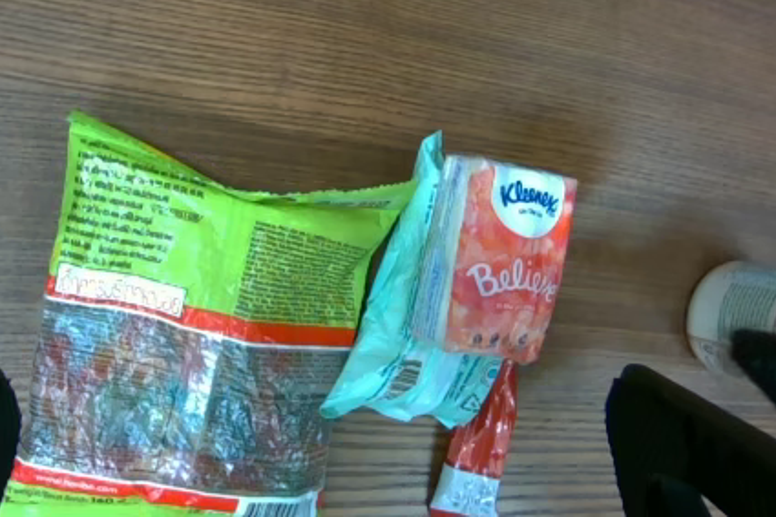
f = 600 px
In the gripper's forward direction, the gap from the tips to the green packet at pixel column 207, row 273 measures 12.2 cm.
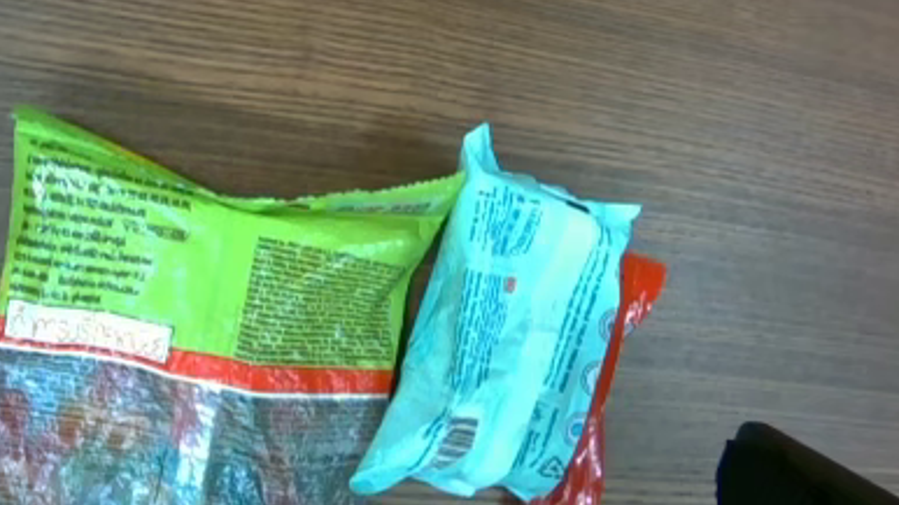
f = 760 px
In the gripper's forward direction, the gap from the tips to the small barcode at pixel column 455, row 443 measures 11.5 cm.
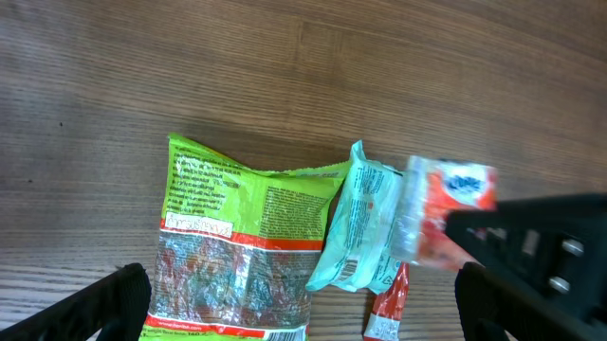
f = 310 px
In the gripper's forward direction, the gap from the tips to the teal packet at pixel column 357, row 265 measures 11.8 cm.
